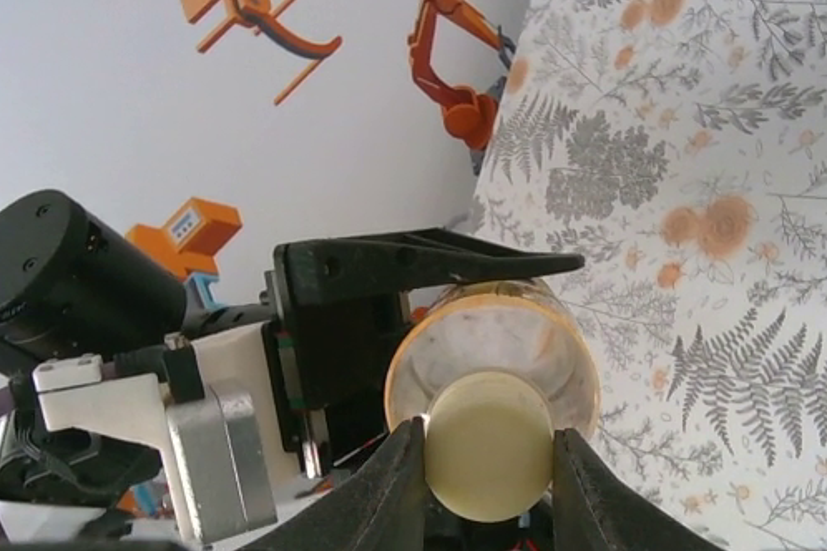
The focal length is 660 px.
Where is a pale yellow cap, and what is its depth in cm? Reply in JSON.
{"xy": [487, 453], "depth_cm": 14.3}
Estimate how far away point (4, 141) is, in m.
0.58
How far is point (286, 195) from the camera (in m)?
0.72
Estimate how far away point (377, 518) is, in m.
0.09
